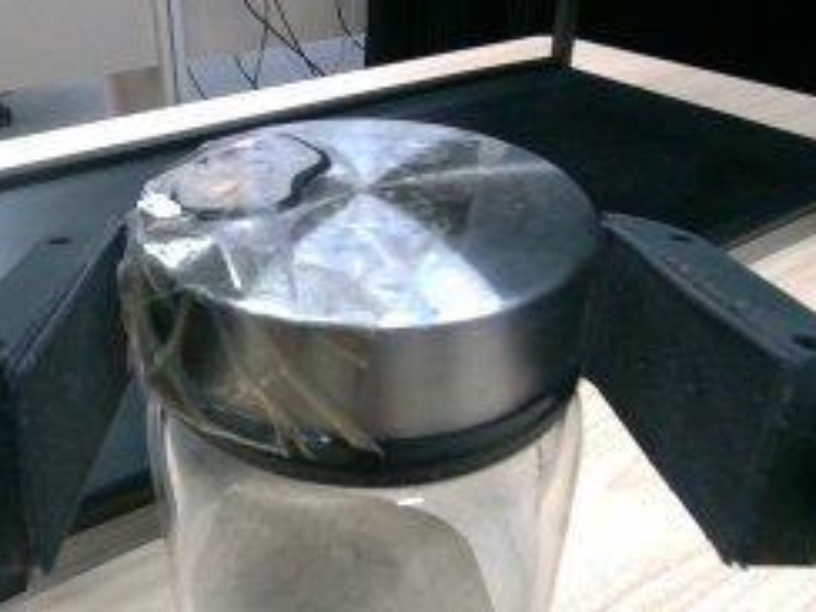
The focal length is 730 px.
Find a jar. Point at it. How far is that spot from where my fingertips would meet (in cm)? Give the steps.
Where the fingertips would meet: at (365, 259), depth ≈ 11.4 cm
Jar: at (359, 252), depth ≈ 7.7 cm
Forward = object depth - fingertip depth = 7.7 - 11.4 = -3.7 cm
Right of the fingertips ≈ -0.4 cm
Down from the fingertips ≈ -0.3 cm
Distance = √(forward² + right² + down²) = √((-3.7)² + (-0.4)² + (-0.3)²) = 3.7 cm
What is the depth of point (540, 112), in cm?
39.9
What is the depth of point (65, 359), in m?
0.076
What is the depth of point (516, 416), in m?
0.072
